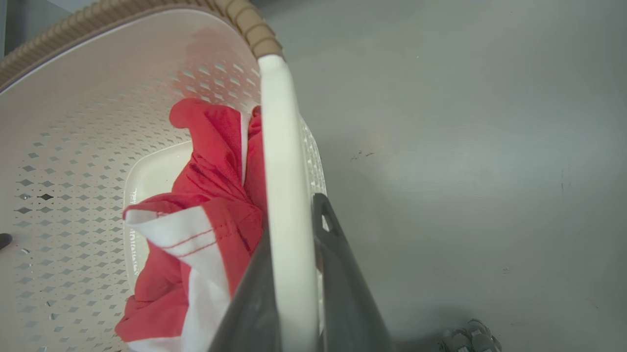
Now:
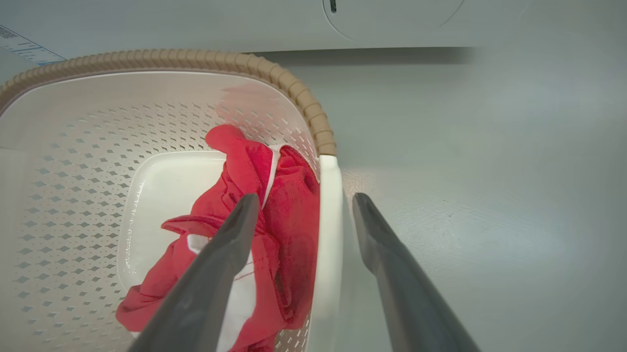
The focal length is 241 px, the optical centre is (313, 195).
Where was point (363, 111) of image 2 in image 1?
out of view
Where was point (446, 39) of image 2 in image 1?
out of view
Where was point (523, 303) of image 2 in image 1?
[502, 66]
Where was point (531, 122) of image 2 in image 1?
out of view
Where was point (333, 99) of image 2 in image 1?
out of view
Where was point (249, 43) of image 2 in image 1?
out of view
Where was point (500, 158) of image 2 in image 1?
out of view
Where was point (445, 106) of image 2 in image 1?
out of view
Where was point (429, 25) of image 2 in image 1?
out of view
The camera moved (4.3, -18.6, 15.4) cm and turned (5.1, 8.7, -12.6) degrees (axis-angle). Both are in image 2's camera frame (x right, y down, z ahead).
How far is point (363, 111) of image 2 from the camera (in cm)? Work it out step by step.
In image 1: out of view, so can't triangulate
Depth ≈ 26.8 cm
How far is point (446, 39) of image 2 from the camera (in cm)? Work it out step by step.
In image 1: out of view, so can't triangulate
Depth ≈ 22.7 cm
